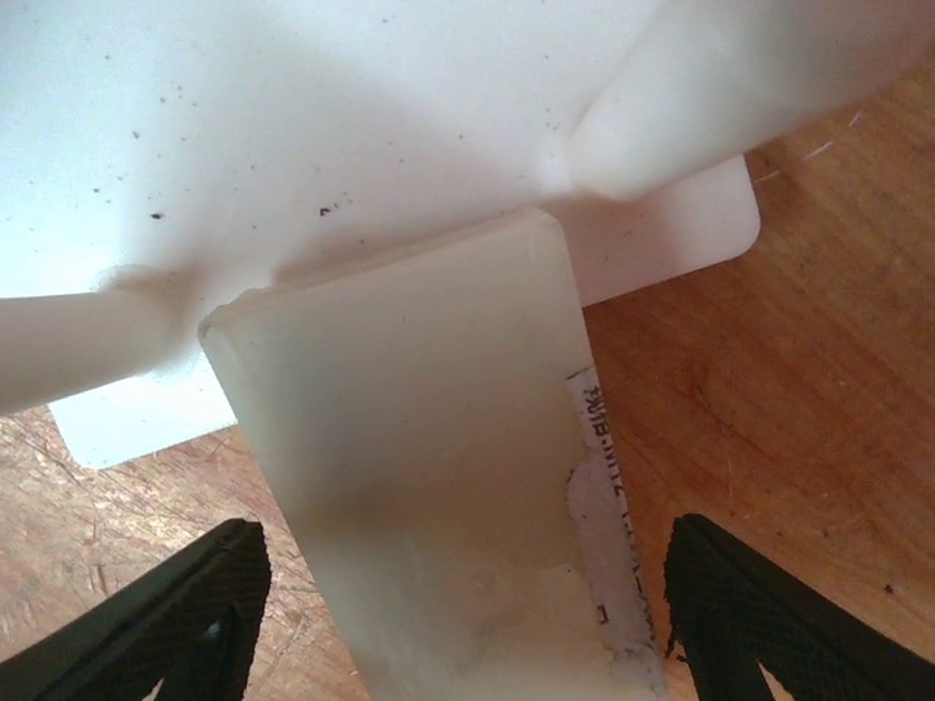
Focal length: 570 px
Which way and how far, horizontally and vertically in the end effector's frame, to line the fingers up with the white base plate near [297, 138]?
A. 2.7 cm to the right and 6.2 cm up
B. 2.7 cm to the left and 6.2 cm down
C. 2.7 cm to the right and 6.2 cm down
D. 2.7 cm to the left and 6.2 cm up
D
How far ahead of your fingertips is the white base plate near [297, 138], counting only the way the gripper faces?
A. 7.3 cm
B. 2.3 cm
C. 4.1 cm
B
